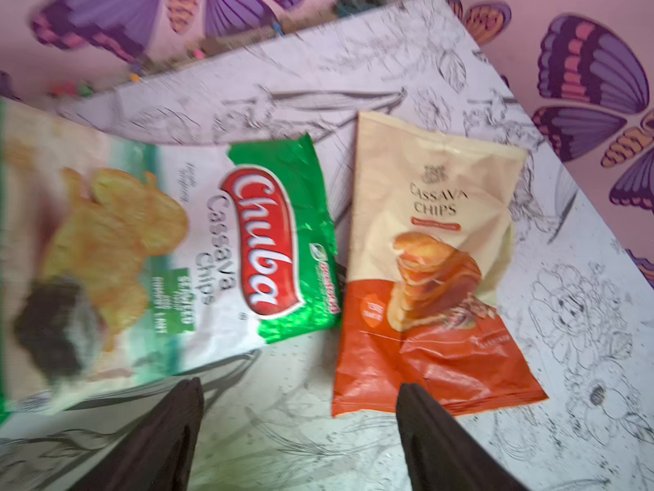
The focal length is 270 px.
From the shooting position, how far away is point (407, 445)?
95 millimetres

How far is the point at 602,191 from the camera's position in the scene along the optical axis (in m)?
0.427

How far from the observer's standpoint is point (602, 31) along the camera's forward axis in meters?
0.355

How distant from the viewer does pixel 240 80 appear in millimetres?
288

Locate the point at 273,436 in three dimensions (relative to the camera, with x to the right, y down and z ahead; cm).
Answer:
(-4.5, 14.7, 22.5)

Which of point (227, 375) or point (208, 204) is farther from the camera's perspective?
point (208, 204)

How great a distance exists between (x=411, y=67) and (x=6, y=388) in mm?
466

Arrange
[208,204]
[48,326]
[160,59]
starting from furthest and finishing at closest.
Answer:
1. [160,59]
2. [208,204]
3. [48,326]

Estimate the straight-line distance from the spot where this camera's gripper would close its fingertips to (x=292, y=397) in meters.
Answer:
0.159

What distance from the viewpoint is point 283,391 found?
0.234 meters

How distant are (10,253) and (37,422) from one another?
0.396 ft

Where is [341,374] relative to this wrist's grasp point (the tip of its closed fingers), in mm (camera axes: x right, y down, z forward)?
(19, 47, 128)

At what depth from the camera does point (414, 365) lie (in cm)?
25.1

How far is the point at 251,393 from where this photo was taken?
22.6 cm

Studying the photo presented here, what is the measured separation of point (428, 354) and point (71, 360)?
10.68 inches

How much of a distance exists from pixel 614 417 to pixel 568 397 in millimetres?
59

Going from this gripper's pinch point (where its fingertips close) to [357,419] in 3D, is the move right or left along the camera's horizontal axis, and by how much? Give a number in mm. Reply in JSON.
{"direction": "right", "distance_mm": 35}

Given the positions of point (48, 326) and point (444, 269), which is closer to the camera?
point (48, 326)

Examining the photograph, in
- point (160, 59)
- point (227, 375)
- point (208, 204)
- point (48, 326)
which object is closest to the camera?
point (48, 326)

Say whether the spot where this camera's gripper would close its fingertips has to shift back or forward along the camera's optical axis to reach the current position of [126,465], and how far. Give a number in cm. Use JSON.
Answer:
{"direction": "back", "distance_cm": 3.9}

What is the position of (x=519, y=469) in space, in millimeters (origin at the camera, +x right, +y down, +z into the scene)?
(181, 199, 284)

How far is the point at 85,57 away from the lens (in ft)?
0.774

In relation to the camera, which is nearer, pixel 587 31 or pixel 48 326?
pixel 48 326

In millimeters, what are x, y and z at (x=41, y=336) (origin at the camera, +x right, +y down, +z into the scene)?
(-177, 52, 154)

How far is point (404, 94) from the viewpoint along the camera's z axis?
0.351 meters

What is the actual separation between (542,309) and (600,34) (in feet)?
1.029

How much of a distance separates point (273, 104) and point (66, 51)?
190mm
